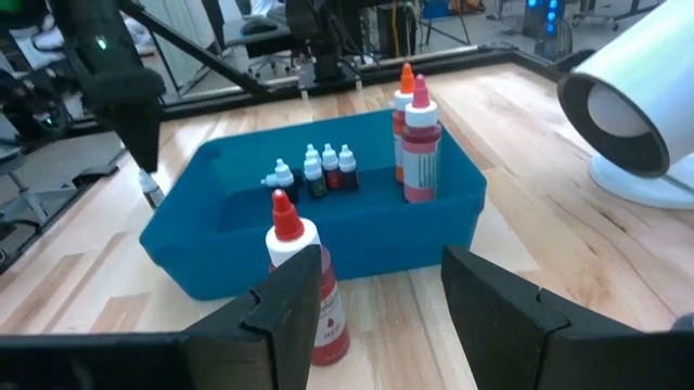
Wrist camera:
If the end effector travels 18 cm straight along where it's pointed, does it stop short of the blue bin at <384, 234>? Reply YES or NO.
NO
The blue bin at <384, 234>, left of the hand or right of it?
Right
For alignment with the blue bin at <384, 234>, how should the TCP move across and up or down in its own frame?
Right 1.5 cm, down 5.8 cm
